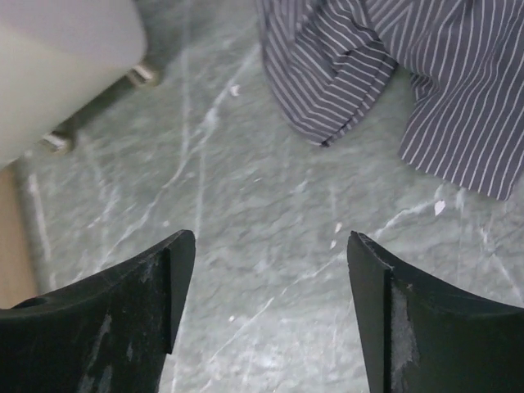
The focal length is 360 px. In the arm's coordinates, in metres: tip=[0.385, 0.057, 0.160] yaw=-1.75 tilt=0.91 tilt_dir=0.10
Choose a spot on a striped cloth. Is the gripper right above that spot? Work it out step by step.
Striped cloth: at (496, 55)
Spot straight below the gripper: (339, 216)
Error right in the picture ~ 0.110 m
Error up in the picture ~ 0.111 m
Picture right, in the arm's axes = (cos(yaw), sin(yaw)) = (cos(-1.75), sin(-1.75)) = (-0.178, -0.984)
Picture up, in the arm's axes = (-sin(yaw), cos(yaw)) = (0.984, -0.178)
Move = error right * picture right + error up * picture up = 0.110 * (-0.178, -0.984) + 0.111 * (0.984, -0.178) = (0.090, -0.128) m
Goal = tip + move = (0.385, 0.057) + (0.090, -0.128) = (0.475, -0.071) m
Distance to move = sqrt(0.090**2 + (-0.128)**2) = 0.156 m
Lined up (within 0.02 m)? 0.156 >= 0.02, so no
